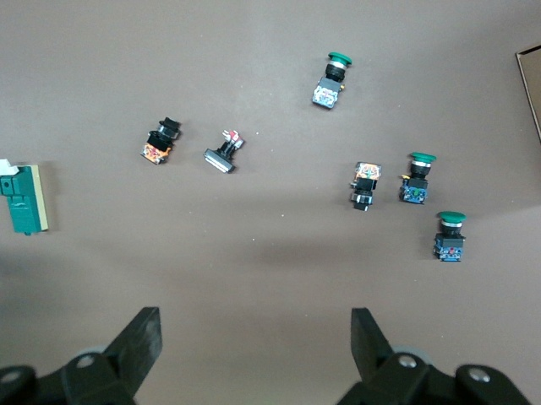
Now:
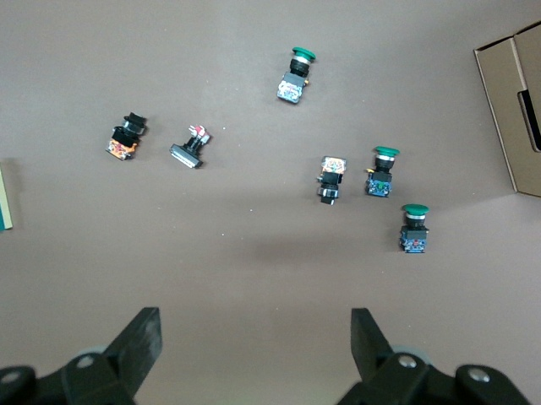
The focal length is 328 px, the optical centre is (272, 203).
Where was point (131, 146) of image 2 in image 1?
[165, 150]
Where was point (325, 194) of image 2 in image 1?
[358, 200]
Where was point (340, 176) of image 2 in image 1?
[374, 182]
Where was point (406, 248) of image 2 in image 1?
[441, 256]
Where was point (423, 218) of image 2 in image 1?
[459, 226]
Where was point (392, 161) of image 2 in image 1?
[428, 167]
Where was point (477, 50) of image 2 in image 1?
[519, 54]
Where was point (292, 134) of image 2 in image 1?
[326, 139]
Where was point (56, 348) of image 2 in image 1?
[86, 349]
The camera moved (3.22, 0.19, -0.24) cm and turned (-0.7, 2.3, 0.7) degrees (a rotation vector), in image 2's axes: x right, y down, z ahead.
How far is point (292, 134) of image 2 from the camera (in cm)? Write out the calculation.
Same point in image 1: (326, 139)
Lens distortion: small
Without the rotation = (326, 139) rotated by (0.7, -2.3, -0.7) degrees = (312, 135)
Parallax in x = 312 - 292 = 20 px
Pixels from centre = 312 - 272 = 40 px
Depth = (focal length * move right - pixels from centre * move ahead) / parallax = (328 * 3.22 - 40 * (-0.24)) / 20 = (1056.16 - (-9.6)) / 20 = 1065.76 / 20 = 53.3 cm
